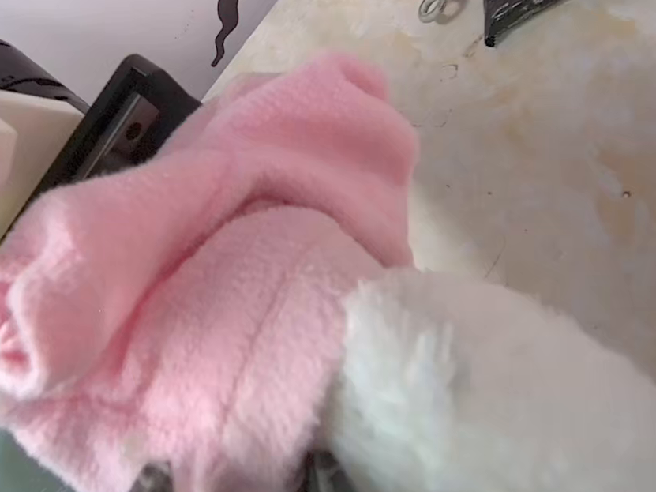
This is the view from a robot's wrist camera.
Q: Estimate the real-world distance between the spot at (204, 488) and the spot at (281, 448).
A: around 0.015 m
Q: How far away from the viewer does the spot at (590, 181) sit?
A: around 0.290 m
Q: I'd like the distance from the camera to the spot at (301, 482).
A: around 0.095 m
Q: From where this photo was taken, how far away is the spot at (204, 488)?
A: around 0.093 m
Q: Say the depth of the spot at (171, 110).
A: around 0.162 m
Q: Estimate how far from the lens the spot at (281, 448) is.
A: around 0.093 m
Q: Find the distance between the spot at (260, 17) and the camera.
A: around 0.657 m
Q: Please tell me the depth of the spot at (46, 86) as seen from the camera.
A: around 0.192 m
